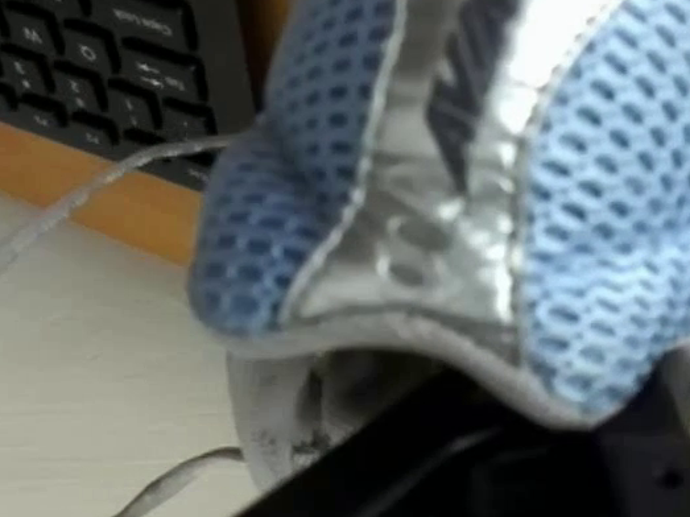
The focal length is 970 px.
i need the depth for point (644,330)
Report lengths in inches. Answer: The distance from the camera to point (644,330) is 4.3 in.
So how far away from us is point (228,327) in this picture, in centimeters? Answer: From the lens, point (228,327) is about 11.2 cm away.
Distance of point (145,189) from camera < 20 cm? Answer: no
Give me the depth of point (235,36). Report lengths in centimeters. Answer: Relative to the camera, point (235,36) sits at a depth of 25.9 cm.
